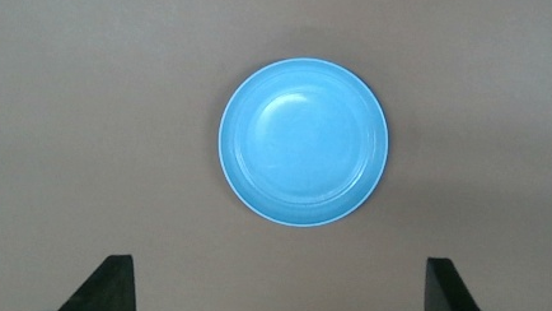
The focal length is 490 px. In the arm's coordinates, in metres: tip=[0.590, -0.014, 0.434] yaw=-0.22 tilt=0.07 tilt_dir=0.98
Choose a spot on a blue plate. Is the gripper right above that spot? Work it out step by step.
Blue plate: at (302, 131)
Spot straight below the gripper: (293, 141)
Offset right in the image ~ 0.010 m
Offset up in the image ~ 0.012 m
Image right, in the arm's axes = (cos(yaw), sin(yaw)) = (cos(-0.22), sin(-0.22)) = (0.976, -0.218)
Image up, in the arm's axes = (-sin(yaw), cos(yaw)) = (0.218, 0.976)
Move = offset right * image right + offset up * image up = 0.010 * (0.976, -0.218) + 0.012 * (0.218, 0.976) = (0.012, 0.010) m
Goal = tip + move = (0.590, -0.014) + (0.012, 0.010) = (0.602, -0.004) m
Length of the move = sqrt(0.012**2 + 0.010**2) = 0.016 m
Lined up (within 0.02 m)? 0.016 < 0.02, so yes
